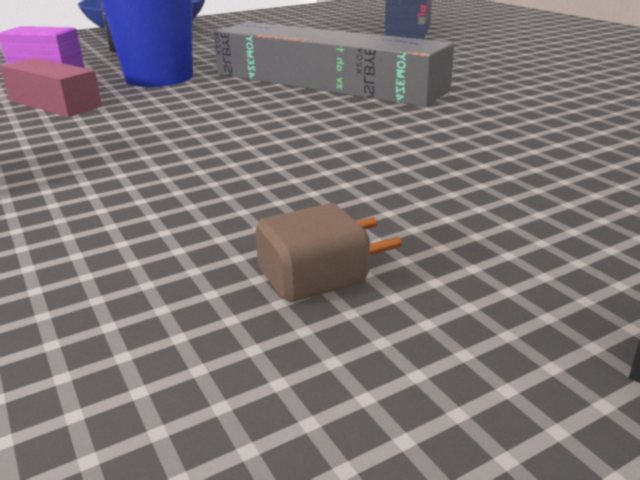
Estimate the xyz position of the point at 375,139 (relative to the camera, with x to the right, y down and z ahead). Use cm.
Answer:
(3.4, -6.1, 37.6)

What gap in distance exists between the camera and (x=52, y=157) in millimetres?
362

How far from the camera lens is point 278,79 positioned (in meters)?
0.487

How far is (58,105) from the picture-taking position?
0.429m

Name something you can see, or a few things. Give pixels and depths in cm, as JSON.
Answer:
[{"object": "box", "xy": [337, 61], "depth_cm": 45.1}, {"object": "block", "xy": [52, 86], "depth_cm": 42.4}]

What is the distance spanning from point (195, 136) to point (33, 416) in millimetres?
237

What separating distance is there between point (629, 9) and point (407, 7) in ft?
10.952

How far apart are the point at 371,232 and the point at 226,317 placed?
83mm

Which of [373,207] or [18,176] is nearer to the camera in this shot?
[373,207]

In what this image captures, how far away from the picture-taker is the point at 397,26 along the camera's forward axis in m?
0.618

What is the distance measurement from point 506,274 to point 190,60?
1.156ft

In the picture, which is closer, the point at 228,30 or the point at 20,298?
the point at 20,298

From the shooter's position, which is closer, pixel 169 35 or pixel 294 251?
pixel 294 251

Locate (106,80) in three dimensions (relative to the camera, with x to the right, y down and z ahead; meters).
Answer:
(-0.176, -0.131, 0.512)

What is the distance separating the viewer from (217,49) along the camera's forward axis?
50.7 centimetres

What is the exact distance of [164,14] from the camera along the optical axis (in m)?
0.462

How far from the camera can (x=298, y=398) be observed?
18.5 cm

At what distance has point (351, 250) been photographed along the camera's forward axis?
0.734ft
